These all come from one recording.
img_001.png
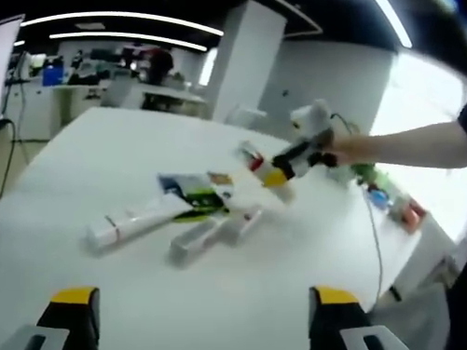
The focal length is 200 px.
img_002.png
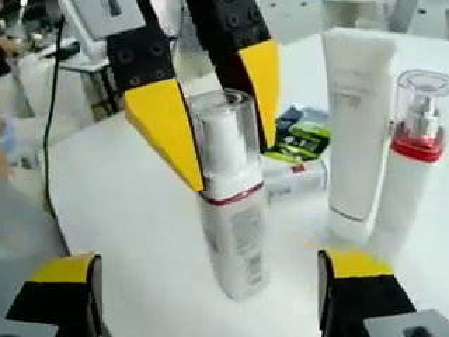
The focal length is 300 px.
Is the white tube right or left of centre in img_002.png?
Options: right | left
right
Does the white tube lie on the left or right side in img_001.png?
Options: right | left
left
